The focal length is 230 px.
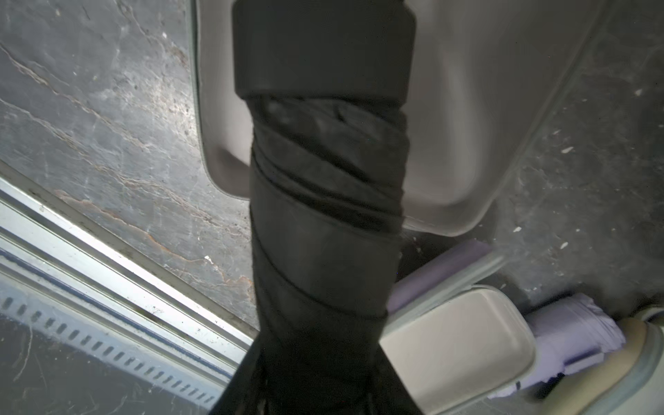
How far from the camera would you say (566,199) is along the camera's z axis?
183 millimetres

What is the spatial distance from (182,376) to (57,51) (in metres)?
0.281

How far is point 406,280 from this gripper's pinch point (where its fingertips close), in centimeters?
9.1

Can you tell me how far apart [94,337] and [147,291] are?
0.082 meters

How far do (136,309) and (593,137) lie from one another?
0.384 m

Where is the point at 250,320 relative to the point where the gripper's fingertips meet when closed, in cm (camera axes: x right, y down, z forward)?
(-6.7, 5.1, 13.0)

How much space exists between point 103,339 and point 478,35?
1.230ft

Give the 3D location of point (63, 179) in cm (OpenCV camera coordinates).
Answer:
(-17.5, -1.8, 15.8)

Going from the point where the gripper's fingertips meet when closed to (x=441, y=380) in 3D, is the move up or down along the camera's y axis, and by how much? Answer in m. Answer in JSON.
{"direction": "down", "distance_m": 0.111}

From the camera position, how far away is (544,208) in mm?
185

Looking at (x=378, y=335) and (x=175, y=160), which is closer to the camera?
(x=378, y=335)

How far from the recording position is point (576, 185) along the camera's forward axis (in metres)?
0.178

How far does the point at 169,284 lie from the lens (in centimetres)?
20.1

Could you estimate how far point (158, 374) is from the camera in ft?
0.820

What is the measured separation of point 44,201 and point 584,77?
1.206 feet

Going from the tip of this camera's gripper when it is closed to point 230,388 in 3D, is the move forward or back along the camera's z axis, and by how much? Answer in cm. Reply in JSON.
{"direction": "back", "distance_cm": 3.0}

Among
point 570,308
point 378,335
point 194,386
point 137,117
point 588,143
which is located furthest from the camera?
point 194,386

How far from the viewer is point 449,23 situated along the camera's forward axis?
12.8 cm

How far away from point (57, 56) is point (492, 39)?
243 mm

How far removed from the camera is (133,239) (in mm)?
181

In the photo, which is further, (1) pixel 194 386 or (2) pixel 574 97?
(1) pixel 194 386

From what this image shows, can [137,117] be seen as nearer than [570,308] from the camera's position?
Yes

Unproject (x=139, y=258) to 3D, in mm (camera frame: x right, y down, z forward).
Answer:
(-146, 38, 188)

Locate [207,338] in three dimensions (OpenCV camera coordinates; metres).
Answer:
(-0.111, 0.121, 0.231)

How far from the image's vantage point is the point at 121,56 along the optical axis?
0.129 metres

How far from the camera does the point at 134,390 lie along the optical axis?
25.9cm

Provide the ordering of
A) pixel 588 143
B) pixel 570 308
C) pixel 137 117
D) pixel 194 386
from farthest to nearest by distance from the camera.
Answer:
pixel 194 386 > pixel 570 308 > pixel 588 143 > pixel 137 117
